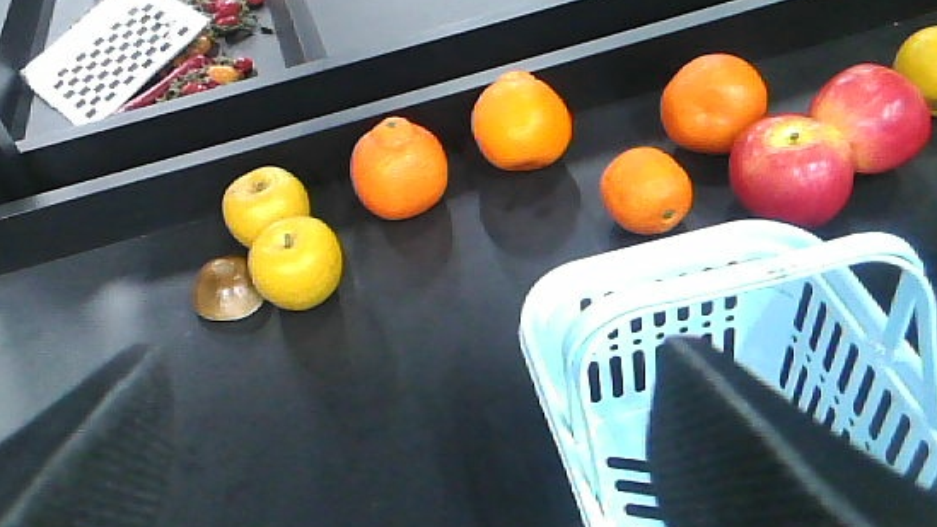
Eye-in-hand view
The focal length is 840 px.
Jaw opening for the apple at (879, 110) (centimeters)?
8.9 cm

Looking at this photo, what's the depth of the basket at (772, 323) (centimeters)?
56.7 cm

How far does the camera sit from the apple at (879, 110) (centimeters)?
68.0 cm

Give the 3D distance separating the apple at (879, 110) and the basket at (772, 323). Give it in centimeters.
23.3 cm

